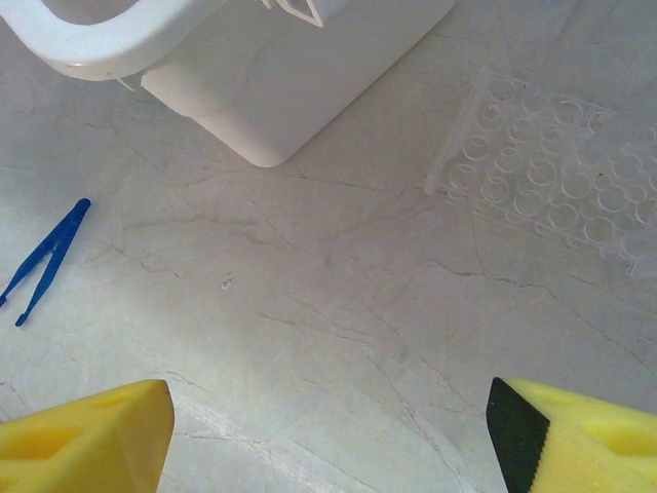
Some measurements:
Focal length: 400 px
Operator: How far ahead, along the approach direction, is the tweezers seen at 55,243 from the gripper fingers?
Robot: 0.208 metres
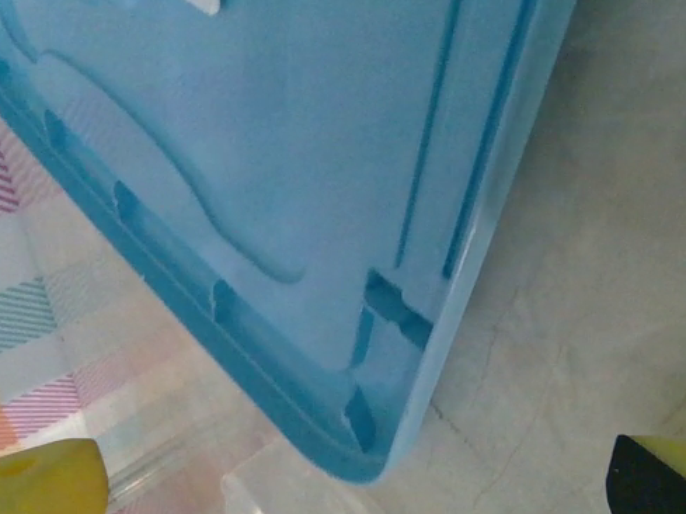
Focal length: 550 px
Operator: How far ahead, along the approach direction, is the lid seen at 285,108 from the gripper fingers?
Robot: 0.061 metres
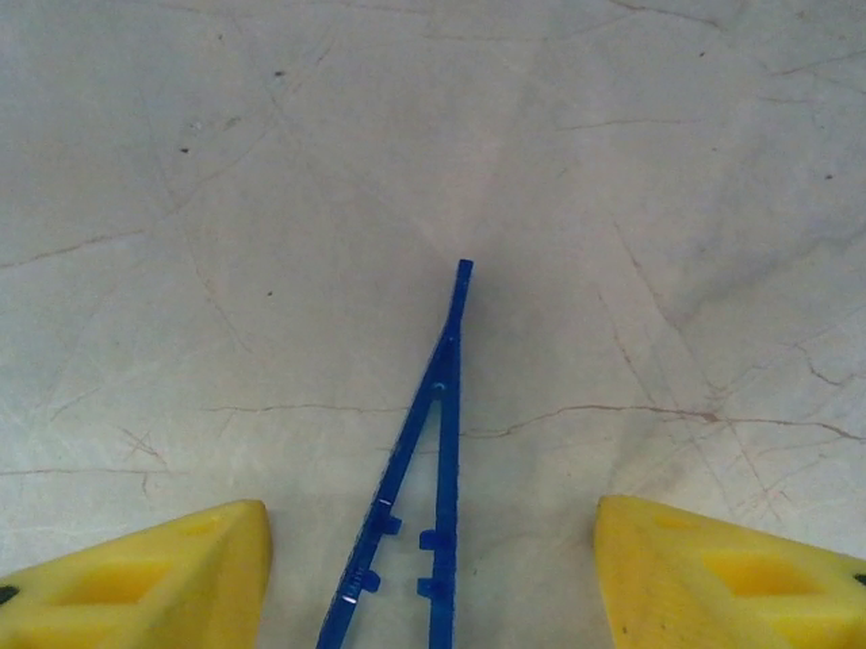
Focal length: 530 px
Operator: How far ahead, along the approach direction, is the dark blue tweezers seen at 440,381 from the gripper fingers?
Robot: 0.009 metres
